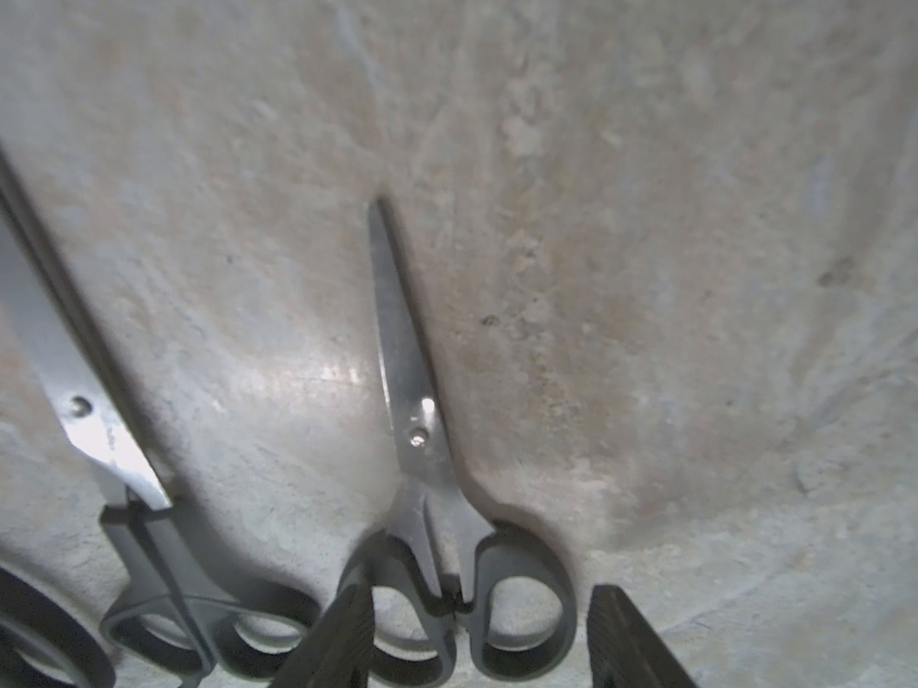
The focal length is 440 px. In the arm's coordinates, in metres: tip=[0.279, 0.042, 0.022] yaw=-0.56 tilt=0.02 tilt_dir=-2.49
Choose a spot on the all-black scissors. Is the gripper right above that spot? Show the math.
All-black scissors: at (500, 551)
Where the gripper would land: (482, 563)
Offset right in the image ≈ 0.004 m
Offset up in the image ≈ 0.004 m
Image right, in the arm's axes = (cos(yaw), sin(yaw)) = (cos(-0.56), sin(-0.56)) = (0.847, -0.531)
Image up, in the arm's axes = (-sin(yaw), cos(yaw)) = (0.531, 0.847)
Move = offset right × image right + offset up × image up = 0.004 × (0.847, -0.531) + 0.004 × (0.531, 0.847) = (0.006, 0.001) m
Goal = tip + move = (0.279, 0.042) + (0.006, 0.001) = (0.285, 0.043) m
Length of the move = √(0.006² + 0.001²) = 0.006 m
Lined up (within 0.02 m)? 0.006 < 0.02, so yes
